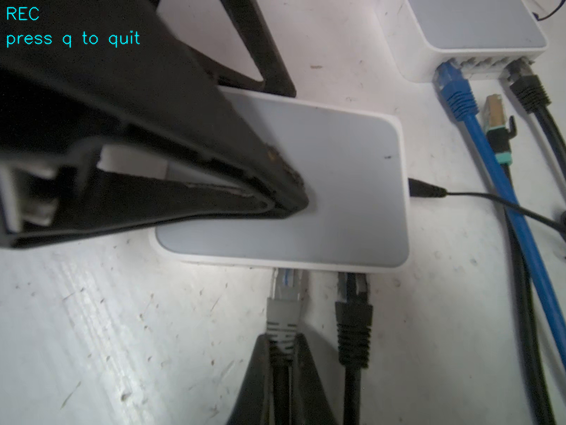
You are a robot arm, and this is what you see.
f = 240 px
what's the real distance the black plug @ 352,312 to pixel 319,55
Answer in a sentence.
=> The distance separating the black plug @ 352,312 and pixel 319,55 is roughly 142 mm.
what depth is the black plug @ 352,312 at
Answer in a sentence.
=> The z-distance from the camera to the black plug @ 352,312 is 96 mm.
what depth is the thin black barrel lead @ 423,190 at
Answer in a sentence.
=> The thin black barrel lead @ 423,190 appears at a camera distance of 126 mm.
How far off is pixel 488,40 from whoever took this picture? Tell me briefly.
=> The z-distance from the camera to pixel 488,40 is 150 mm.
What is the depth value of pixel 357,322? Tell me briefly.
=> The distance from the camera to pixel 357,322 is 95 mm.
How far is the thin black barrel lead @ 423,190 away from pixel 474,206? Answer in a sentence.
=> Pixel 474,206 lies at a distance from the thin black barrel lead @ 423,190 of about 40 mm.
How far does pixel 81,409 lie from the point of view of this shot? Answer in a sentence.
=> From where the picture was taken, pixel 81,409 is about 84 mm away.
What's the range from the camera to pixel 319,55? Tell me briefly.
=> The picture puts pixel 319,55 at a depth of 150 mm.
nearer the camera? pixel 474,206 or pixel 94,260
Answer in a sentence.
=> The nearer to the camera, of pixel 474,206 and pixel 94,260, is pixel 94,260.
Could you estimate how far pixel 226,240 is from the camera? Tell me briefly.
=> Pixel 226,240 lies at roughly 86 mm from the camera.
